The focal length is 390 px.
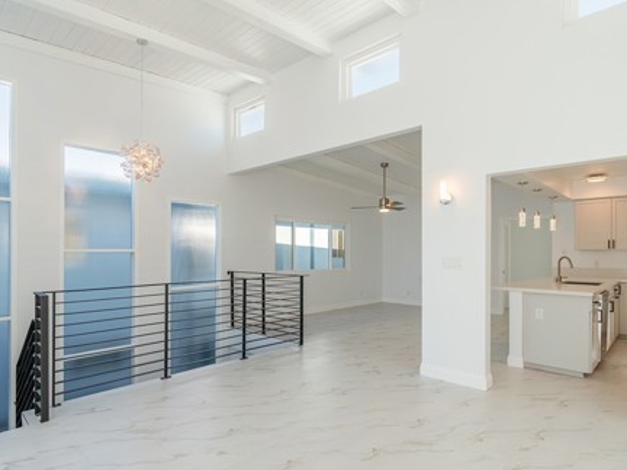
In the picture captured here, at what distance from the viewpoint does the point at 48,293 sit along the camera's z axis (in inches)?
134

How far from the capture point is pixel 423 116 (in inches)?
172

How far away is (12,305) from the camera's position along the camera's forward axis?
4915 millimetres

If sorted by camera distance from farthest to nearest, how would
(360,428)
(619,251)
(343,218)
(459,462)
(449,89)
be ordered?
(343,218)
(619,251)
(449,89)
(360,428)
(459,462)

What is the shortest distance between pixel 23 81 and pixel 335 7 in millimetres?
4104

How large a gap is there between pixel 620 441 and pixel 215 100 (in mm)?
7166

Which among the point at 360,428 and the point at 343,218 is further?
the point at 343,218

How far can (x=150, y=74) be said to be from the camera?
21.0 feet

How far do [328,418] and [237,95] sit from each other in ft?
19.2

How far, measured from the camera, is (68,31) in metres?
5.13

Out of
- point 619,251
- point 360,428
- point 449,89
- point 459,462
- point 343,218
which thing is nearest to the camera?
point 459,462

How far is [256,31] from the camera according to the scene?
5168 millimetres

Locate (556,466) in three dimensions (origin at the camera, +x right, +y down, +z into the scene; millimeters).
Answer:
(1566, 1496, 2487)

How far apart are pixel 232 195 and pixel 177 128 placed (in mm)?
1529

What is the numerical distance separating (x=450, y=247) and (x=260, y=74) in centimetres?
396

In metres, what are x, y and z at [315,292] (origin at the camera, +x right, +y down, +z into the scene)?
(0.05, 1.37, 9.23)

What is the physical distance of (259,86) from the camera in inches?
265

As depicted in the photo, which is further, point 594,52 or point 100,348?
point 100,348

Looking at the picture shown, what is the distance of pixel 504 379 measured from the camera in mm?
4201

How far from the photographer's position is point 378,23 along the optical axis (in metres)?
4.89

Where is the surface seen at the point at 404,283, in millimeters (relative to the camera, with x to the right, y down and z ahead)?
(2430, 1325, 10555)

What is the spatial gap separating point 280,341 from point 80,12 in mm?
4763

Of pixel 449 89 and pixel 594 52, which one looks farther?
pixel 449 89
